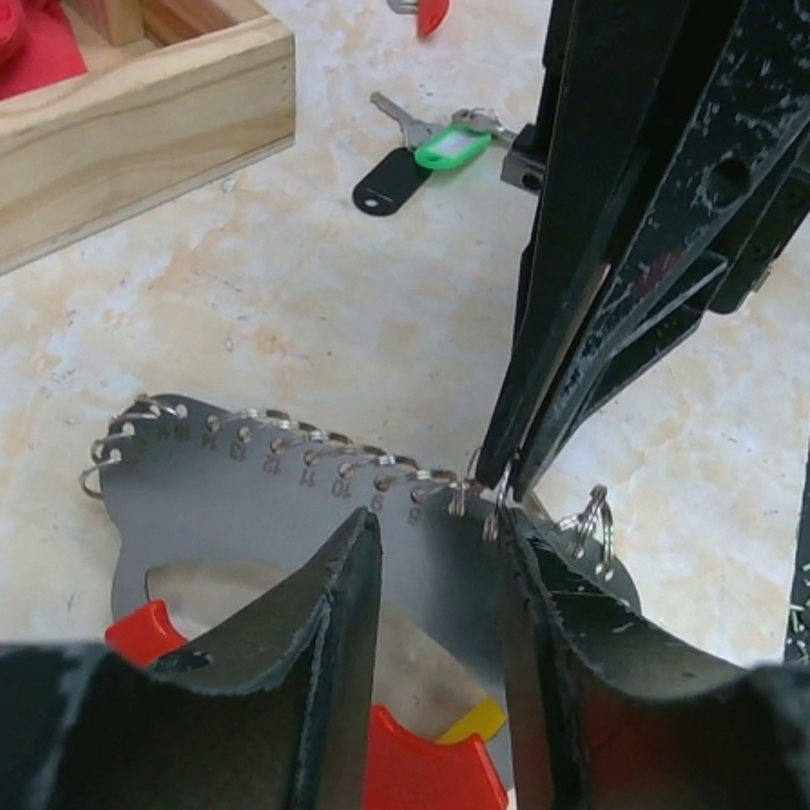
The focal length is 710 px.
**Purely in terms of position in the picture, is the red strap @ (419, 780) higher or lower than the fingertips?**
The red strap @ (419, 780) is lower in the picture.

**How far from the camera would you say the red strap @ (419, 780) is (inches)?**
It's about 7.0 in away.

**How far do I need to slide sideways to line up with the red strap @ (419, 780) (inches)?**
It comes to 0.2 in left.

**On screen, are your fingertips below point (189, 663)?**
No.

